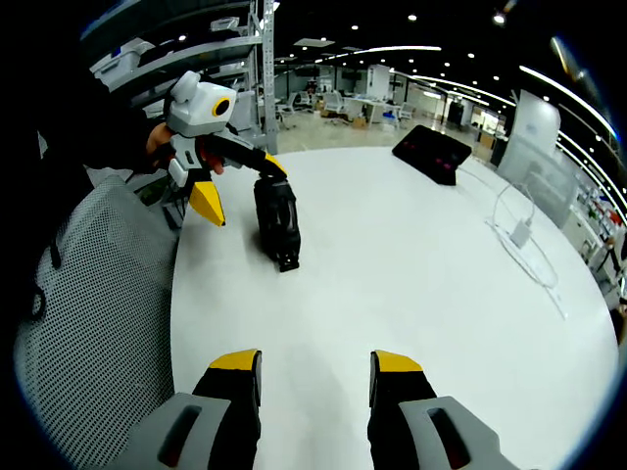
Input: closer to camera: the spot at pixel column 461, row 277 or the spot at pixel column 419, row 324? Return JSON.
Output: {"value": "spot at pixel column 419, row 324"}
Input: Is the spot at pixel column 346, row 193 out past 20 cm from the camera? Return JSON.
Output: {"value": true}
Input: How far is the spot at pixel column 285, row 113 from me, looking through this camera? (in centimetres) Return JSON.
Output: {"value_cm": 402.3}
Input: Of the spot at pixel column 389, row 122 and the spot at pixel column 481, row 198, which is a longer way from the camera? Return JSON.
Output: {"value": "spot at pixel column 389, row 122"}
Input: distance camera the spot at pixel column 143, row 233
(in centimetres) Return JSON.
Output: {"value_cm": 22.6}
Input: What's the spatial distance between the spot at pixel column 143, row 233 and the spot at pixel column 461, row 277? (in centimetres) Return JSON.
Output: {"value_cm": 45.1}
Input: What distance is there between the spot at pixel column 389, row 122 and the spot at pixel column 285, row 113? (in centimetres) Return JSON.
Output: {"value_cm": 234.6}
